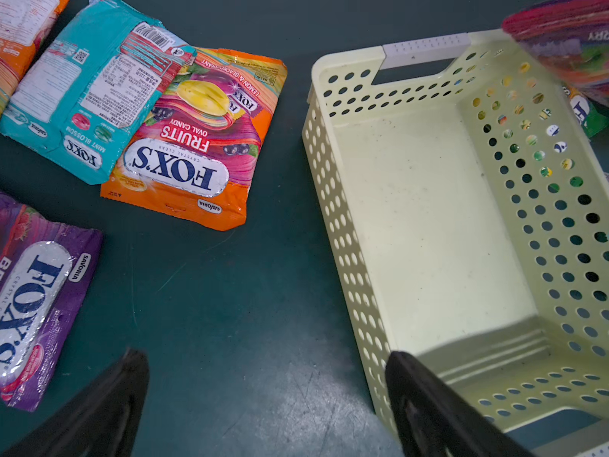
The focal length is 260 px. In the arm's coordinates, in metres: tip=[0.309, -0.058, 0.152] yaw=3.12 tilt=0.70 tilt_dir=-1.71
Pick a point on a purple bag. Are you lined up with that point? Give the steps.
Purple bag: at (1, 267)
Going straight down, the gripper lands at: (252, 318)
Offset right in the image ≈ -0.195 m
Offset up in the image ≈ 0.041 m
Image right, in the arm's axes = (cos(yaw), sin(yaw)) = (cos(3.12), sin(3.12)) = (-1.000, 0.022)
Image up, in the arm's axes = (-sin(yaw), cos(yaw)) = (-0.022, -1.000)
Move = offset right × image right + offset up × image up = -0.195 × (-1.000, 0.022) + 0.041 × (-0.022, -1.000) = (0.194, -0.045) m
New position = tip + move = (0.309, -0.058) + (0.194, -0.045) = (0.503, -0.103) m
Length of the move = √(0.194² + (-0.045)²) = 0.199 m
Lined up (within 0.02 m)? 0.199 ≥ 0.02, so no
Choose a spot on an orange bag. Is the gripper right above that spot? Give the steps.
Orange bag: at (186, 164)
Going straight down, the gripper lands at: (252, 318)
Offset right in the image ≈ -0.063 m
Offset up in the image ≈ 0.129 m
Image right, in the arm's axes = (cos(yaw), sin(yaw)) = (cos(3.12), sin(3.12)) = (-1.000, 0.022)
Image up, in the arm's axes = (-sin(yaw), cos(yaw)) = (-0.022, -1.000)
Move = offset right × image right + offset up × image up = -0.063 × (-1.000, 0.022) + 0.129 × (-0.022, -1.000) = (0.060, -0.130) m
New position = tip + move = (0.309, -0.058) + (0.060, -0.130) = (0.369, -0.188) m
Length of the move = √(0.060² + (-0.130)²) = 0.143 m
Lined up (within 0.02 m)? 0.143 ≥ 0.02, so no
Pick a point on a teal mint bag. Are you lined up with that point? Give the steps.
Teal mint bag: at (87, 94)
Going straight down, the gripper lands at: (252, 318)
Offset right in the image ≈ -0.154 m
Offset up in the image ≈ 0.187 m
Image right, in the arm's axes = (cos(yaw), sin(yaw)) = (cos(3.12), sin(3.12)) = (-1.000, 0.022)
Image up, in the arm's axes = (-sin(yaw), cos(yaw)) = (-0.022, -1.000)
Move = offset right × image right + offset up × image up = -0.154 × (-1.000, 0.022) + 0.187 × (-0.022, -1.000) = (0.150, -0.190) m
New position = tip + move = (0.309, -0.058) + (0.150, -0.190) = (0.459, -0.248) m
Length of the move = √(0.150² + (-0.190)²) = 0.242 m
Lined up (within 0.02 m)? 0.242 ≥ 0.02, so no
